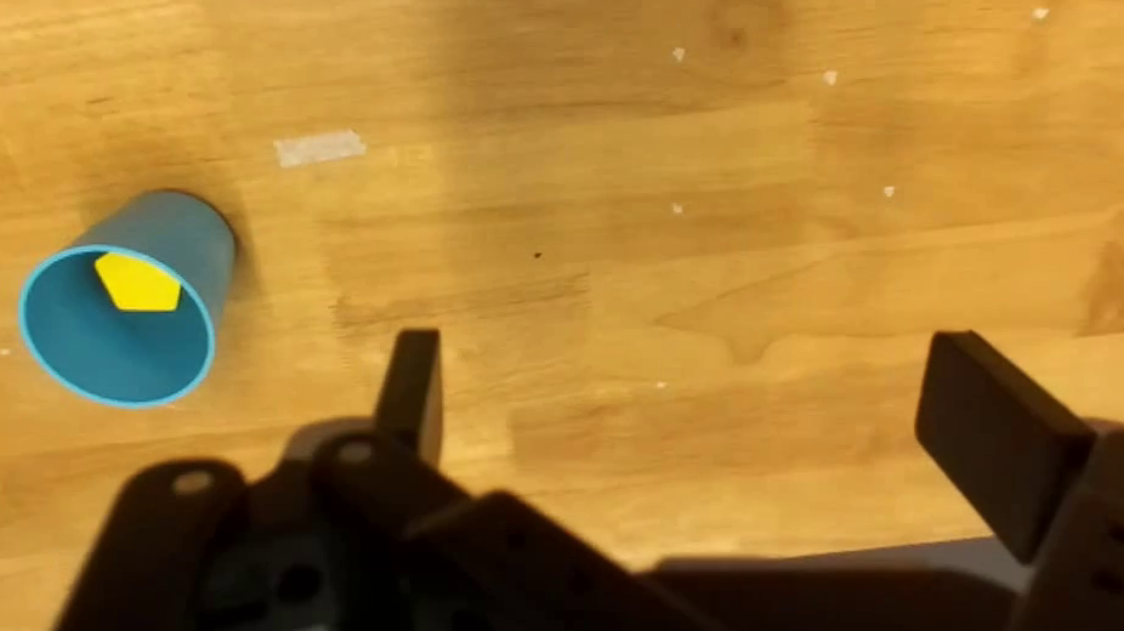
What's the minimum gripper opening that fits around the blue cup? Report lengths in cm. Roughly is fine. 10 cm
